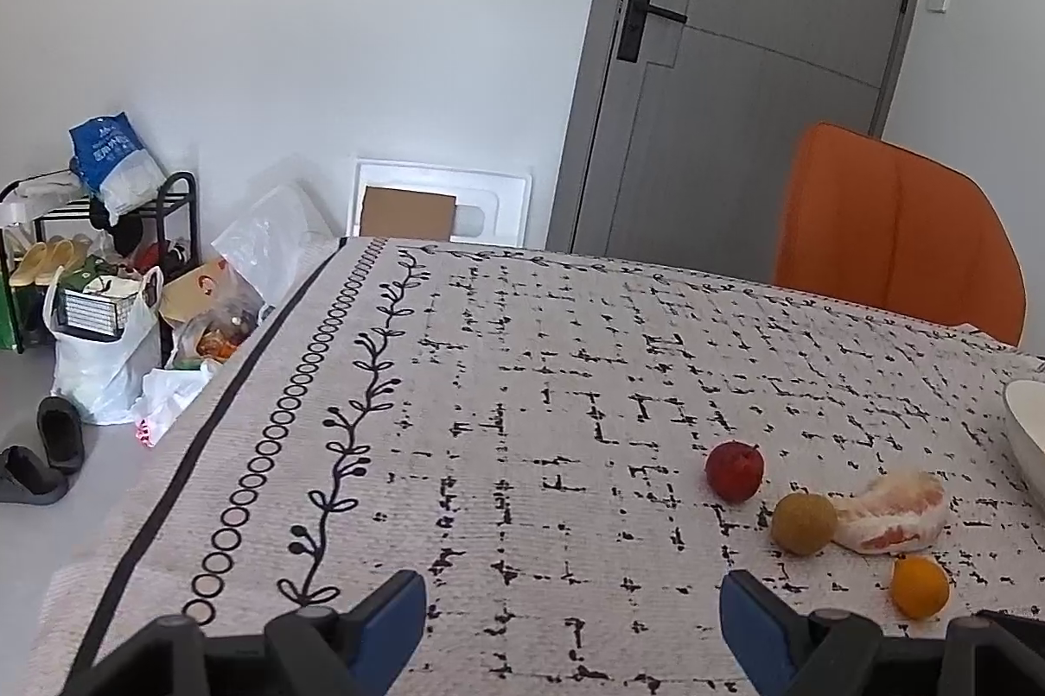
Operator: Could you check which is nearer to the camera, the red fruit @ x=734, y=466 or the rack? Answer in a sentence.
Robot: The red fruit is closer to the camera.
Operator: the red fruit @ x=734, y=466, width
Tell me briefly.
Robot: 2.4 centimetres or so.
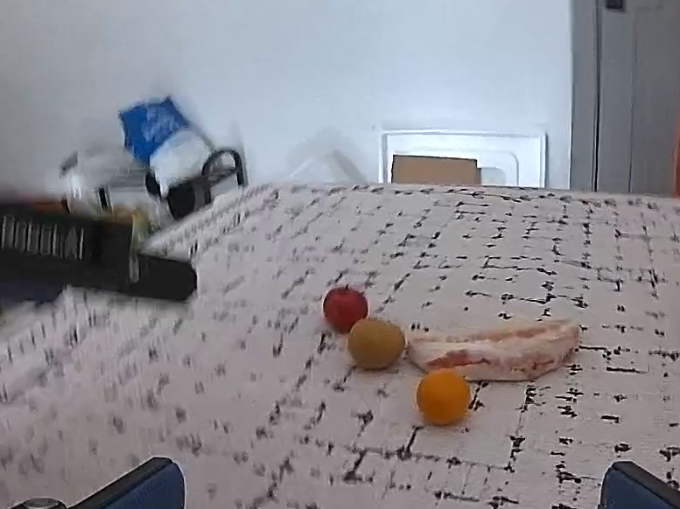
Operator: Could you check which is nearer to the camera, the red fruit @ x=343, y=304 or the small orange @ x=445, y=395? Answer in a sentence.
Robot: The small orange is closer to the camera.
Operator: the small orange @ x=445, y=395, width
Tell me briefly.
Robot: 2.3 centimetres or so.
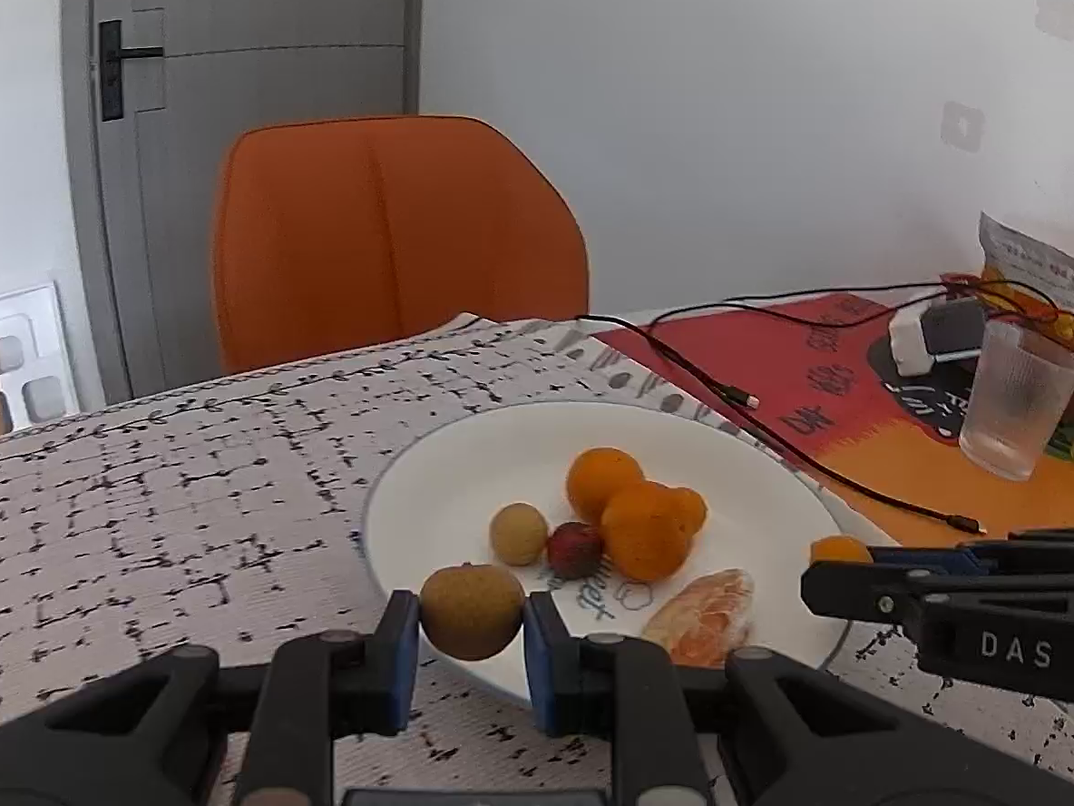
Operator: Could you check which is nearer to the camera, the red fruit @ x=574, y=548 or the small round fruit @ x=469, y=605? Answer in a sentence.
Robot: The small round fruit is closer to the camera.
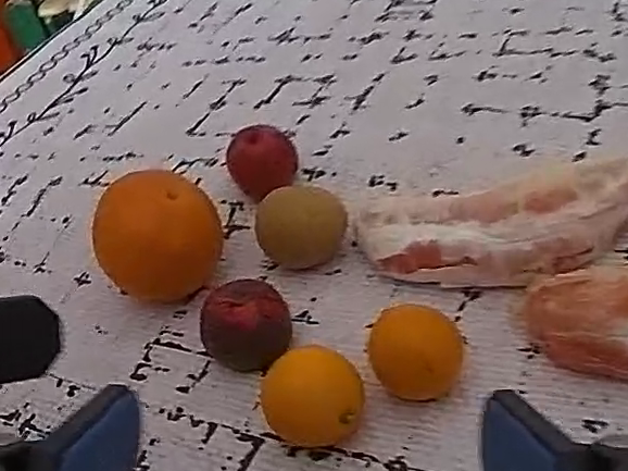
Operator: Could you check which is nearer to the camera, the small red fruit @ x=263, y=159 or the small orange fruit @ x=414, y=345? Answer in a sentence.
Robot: The small orange fruit is closer to the camera.
